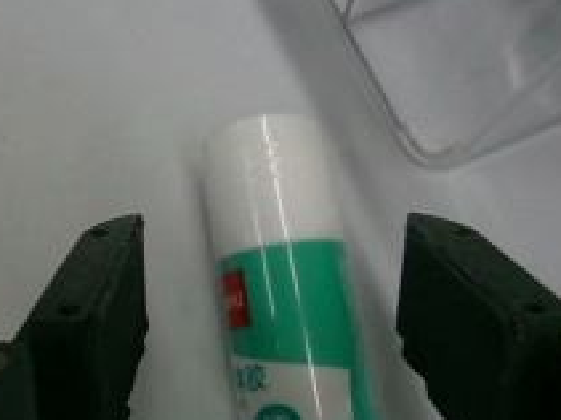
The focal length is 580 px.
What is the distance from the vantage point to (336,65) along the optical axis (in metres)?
0.14

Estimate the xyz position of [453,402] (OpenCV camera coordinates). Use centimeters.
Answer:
(2.4, 2.7, 8.3)

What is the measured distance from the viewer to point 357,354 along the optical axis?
0.10 meters

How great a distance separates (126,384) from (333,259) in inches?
1.71

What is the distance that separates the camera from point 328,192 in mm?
111

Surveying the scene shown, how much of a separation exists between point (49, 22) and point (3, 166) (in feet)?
0.13

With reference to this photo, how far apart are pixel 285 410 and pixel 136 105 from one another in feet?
0.26

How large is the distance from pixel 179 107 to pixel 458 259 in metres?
0.08

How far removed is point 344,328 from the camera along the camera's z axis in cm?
10.2

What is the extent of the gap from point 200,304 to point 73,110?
0.06 m

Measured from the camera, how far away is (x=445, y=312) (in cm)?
8.4

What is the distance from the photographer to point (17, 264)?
122 millimetres

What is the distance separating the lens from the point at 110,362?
0.237ft

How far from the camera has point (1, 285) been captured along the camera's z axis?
121mm

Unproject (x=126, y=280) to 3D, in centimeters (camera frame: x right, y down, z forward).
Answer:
(-2.3, 1.0, 8.3)

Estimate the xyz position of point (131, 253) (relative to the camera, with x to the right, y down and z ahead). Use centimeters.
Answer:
(-2.3, 0.7, 8.6)

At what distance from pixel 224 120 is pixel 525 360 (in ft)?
0.29

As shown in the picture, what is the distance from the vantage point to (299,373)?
0.10m

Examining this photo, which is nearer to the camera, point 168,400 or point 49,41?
point 168,400
